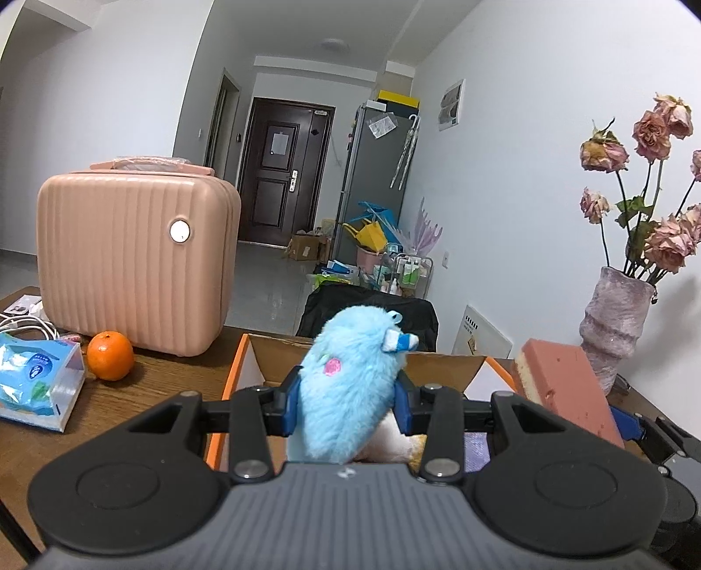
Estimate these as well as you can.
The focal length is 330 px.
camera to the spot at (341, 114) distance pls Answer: 413.4 cm
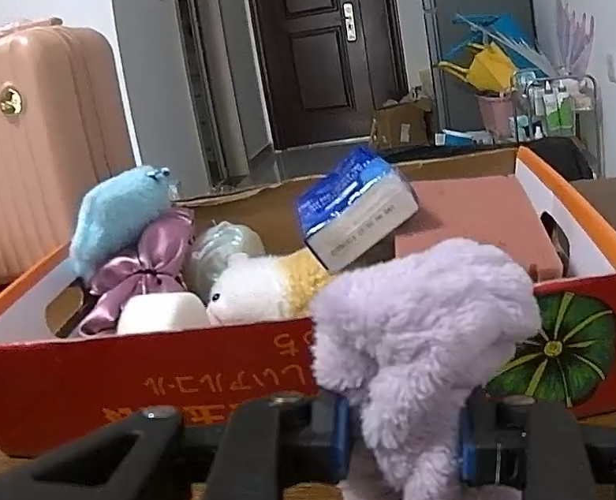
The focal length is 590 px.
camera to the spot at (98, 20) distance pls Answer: 257.0 cm
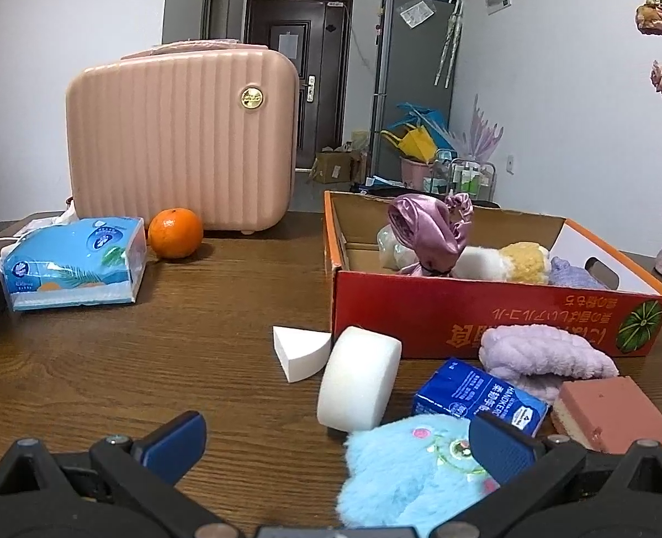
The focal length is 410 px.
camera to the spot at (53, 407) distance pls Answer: 22.3 cm
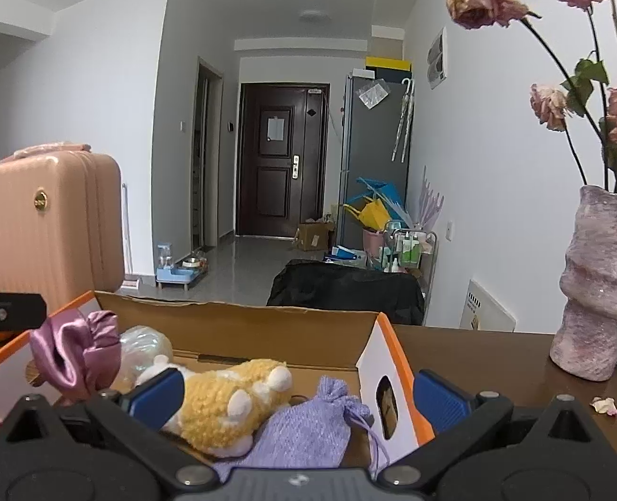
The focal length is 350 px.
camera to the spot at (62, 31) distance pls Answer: 222.6 cm
